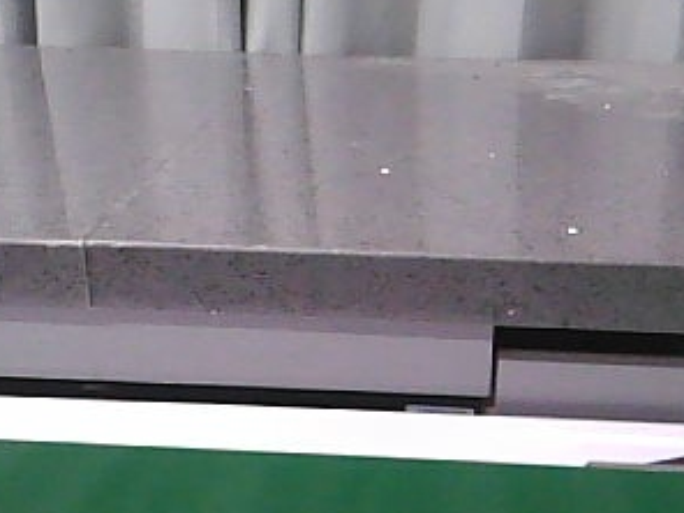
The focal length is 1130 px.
At what distance from the camera does point (91, 218) appear (inches)? Number only. 26
I want the one farther from the camera, point (167, 477) or point (595, 45). point (595, 45)
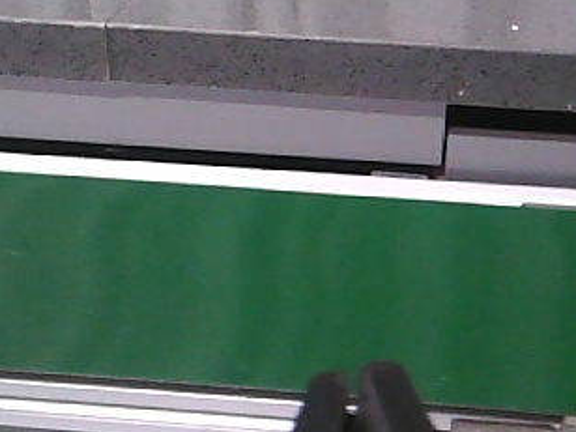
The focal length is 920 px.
At what distance from the camera does point (429, 111) appear (inches)? Number only. 24
I want the one farther from the camera, point (288, 60) or point (498, 230). point (288, 60)
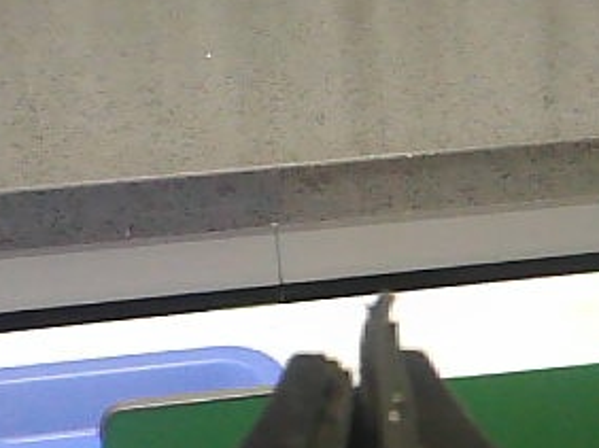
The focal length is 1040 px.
At what distance from the camera does point (540, 432) appear (inches)? Number only. 17
I want the one farther from the camera, point (9, 376) or point (147, 440). point (9, 376)
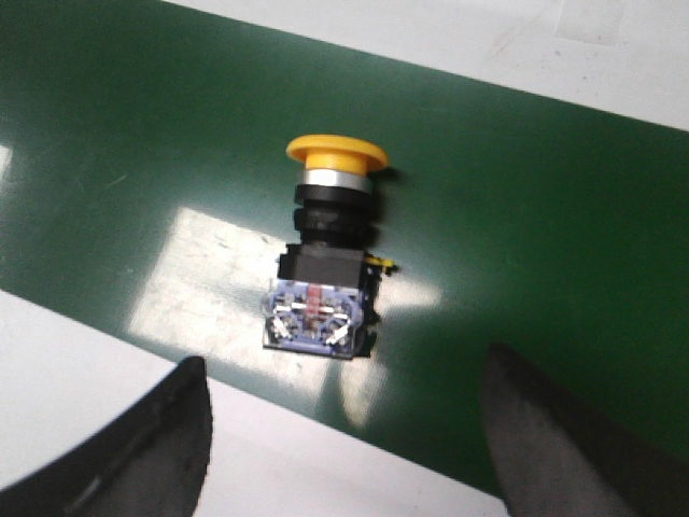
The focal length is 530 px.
At what distance from the camera does point (412, 78) appear (inches)? Number only. 9
I want the one farther from the camera, point (570, 395) or point (391, 382). point (391, 382)
